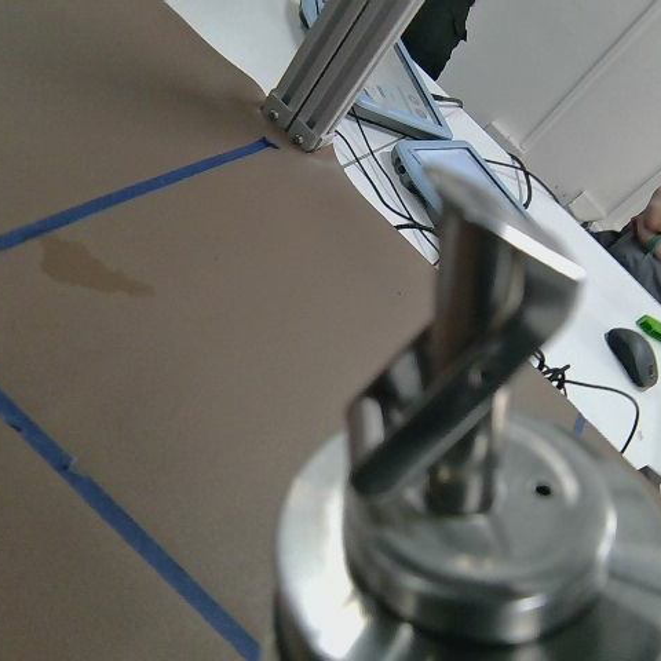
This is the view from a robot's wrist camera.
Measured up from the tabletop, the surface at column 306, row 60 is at 2.9 inches.
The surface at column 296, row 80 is 2.1 inches above the tabletop.
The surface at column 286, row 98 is 1.3 inches above the tabletop.
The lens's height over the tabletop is 12.6 inches.
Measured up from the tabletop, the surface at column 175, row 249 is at 0.0 inches.
